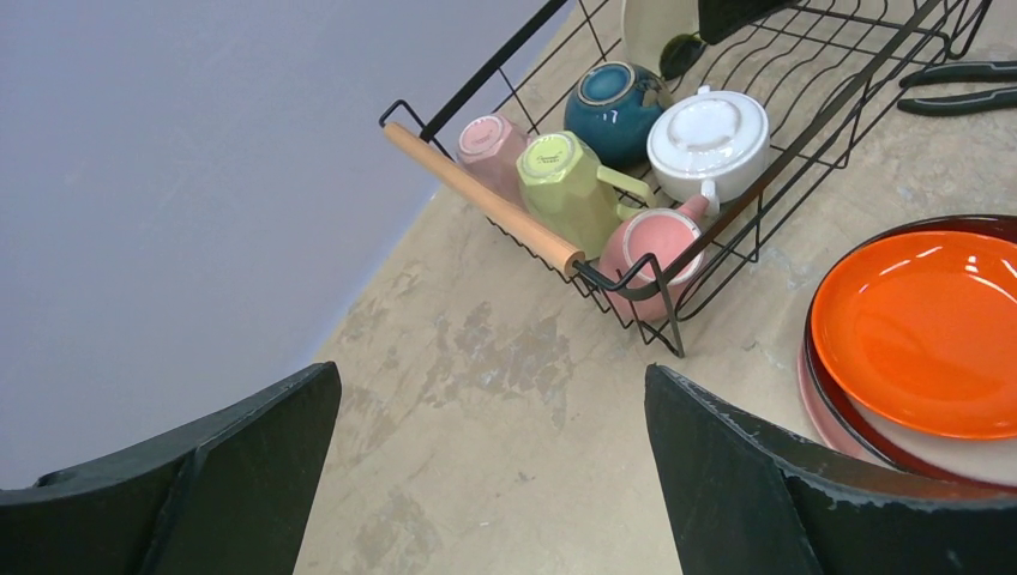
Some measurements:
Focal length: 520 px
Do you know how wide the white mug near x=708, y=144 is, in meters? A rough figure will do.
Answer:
~0.10m.
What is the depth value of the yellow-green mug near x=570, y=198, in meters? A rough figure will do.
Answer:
~0.45m.
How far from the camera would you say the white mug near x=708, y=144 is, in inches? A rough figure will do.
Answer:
~18in.
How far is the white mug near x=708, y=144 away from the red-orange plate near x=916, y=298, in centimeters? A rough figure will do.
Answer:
~20cm.
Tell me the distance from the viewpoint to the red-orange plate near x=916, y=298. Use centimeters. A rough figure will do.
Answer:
~36cm.
